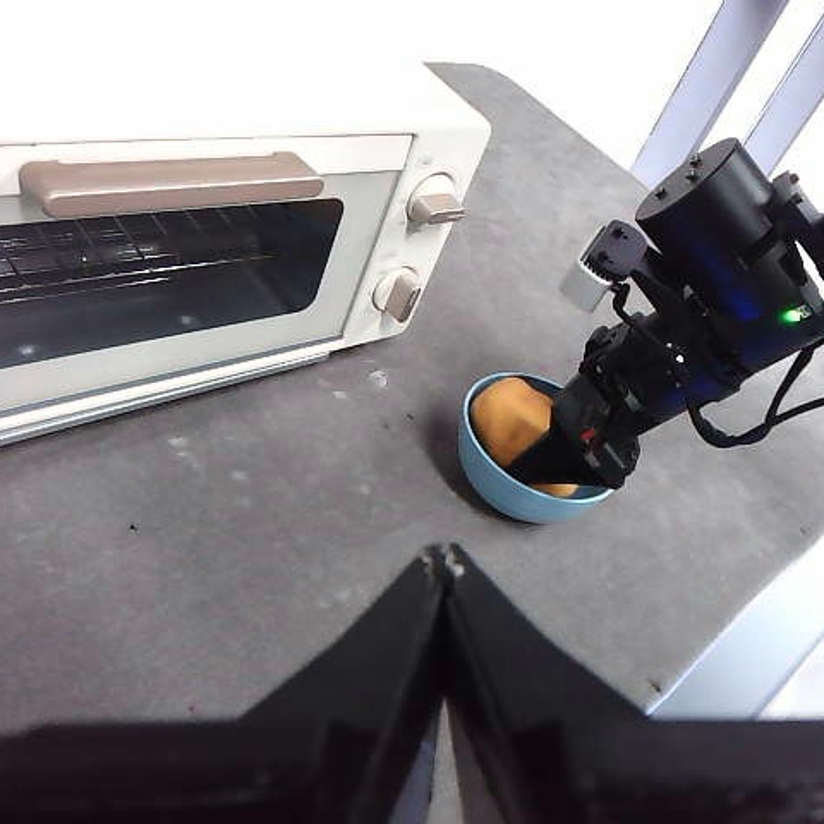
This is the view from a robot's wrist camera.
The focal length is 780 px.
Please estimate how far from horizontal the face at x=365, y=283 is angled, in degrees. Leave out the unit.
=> 88
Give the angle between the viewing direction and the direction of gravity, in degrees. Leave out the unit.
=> 49
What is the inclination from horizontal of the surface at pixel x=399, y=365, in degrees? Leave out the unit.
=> 0
